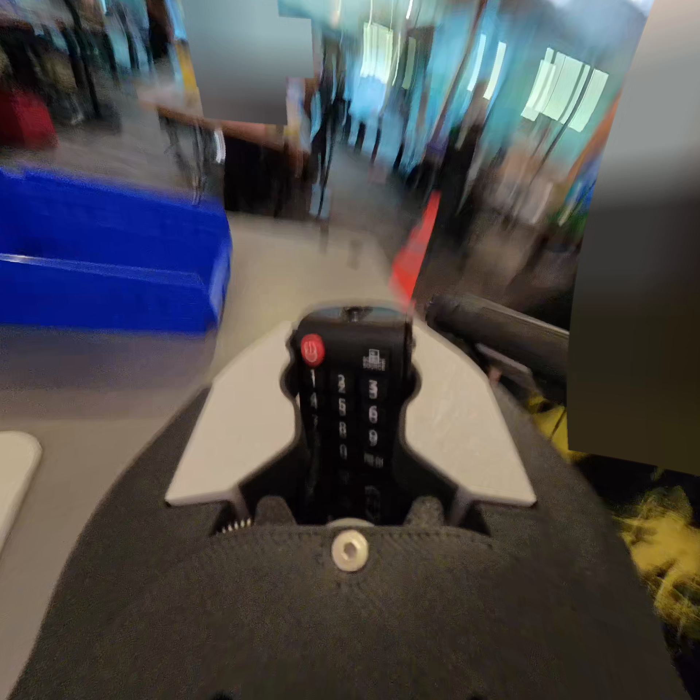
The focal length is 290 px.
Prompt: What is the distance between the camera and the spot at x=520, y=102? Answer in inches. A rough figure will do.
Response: Roughly 141 inches from the viewpoint.

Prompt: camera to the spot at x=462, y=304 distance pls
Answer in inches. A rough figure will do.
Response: It's roughly 9 inches from the lens.

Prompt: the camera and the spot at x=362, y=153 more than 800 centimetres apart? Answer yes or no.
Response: No

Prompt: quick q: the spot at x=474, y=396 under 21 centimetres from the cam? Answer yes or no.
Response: Yes

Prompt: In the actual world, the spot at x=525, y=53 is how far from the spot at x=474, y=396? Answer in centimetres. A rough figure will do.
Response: Roughly 521 centimetres.

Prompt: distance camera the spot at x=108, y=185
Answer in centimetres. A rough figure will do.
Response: 42 centimetres or so.

